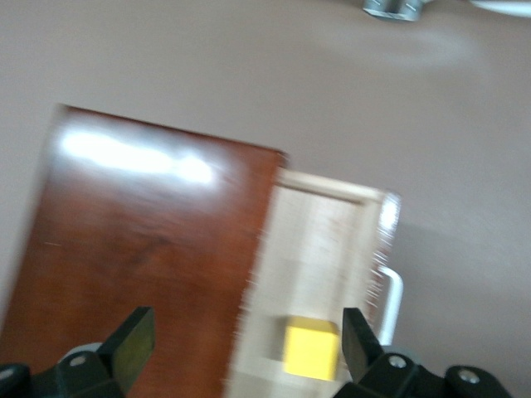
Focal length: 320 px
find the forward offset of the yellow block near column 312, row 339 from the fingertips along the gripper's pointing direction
6.9 in
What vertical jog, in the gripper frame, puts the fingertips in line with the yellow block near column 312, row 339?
4.0 in down
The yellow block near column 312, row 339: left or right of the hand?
right
